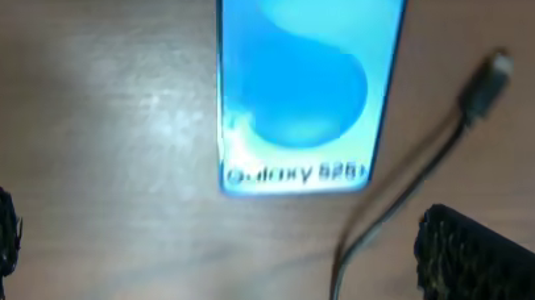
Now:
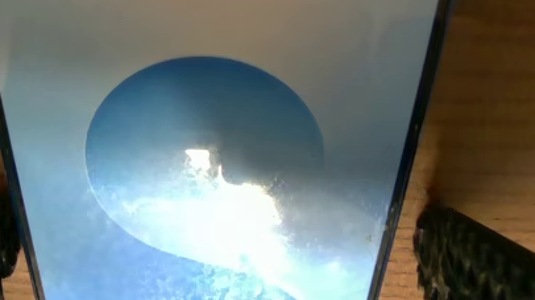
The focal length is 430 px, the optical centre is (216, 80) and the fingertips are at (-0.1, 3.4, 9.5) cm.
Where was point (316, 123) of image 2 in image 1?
out of view
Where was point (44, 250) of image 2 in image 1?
[224, 39]
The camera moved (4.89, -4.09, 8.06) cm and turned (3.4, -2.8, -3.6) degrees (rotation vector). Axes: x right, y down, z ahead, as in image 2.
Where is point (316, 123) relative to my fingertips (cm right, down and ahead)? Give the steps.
Match in image 1: out of view, so can't triangulate
Depth by eye ≈ 7.7 cm
Right of the camera = (x − centre x) × depth ÷ focal length = (316 − 216) × 7.7 ÷ 430 = 1.8 cm
Down from the camera = (y − centre y) × depth ÷ focal length = (123 − 80) × 7.7 ÷ 430 = 0.8 cm
Offset = (right, down, depth) − fingertips = (1.8, 0.8, 7.7) − (-0.1, 3.4, 9.5) = (1.9, -2.6, -1.8) cm
Would closing now pinch that exact spot? no
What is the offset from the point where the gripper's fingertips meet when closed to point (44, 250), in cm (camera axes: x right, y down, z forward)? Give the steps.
Match in image 1: (224, 39)
Lens distortion: small
Corrected for the turn = (224, 39) rotated by (-3.4, 2.8, 3.6) degrees = (247, 66)
Disparity in x = 247 − 44 = 203 px
Pixels from centre = 247 − 216 = 31 px
Depth = (focal length × move right − pixels from centre × move ahead) ÷ disparity = (430 × 4.89 − 31 × 8.06) ÷ 203 = (2102.7 − 249.86) ÷ 203 = 1852.84 ÷ 203 = 9.1 cm
Right of the camera = (x − centre x) × depth ÷ focal length = (44 − 216) × 9.1 ÷ 430 = -3.6 cm
Down from the camera = (y − centre y) × depth ÷ focal length = (250 − 80) × 9.1 ÷ 430 = 3.6 cm
Offset = (right, down, depth) − fingertips = (-3.6, 3.6, 9.1) − (-0.1, 3.4, 9.5) = (-3.5, 0.2, -0.4) cm
Would closing now pinch that exact spot? maybe
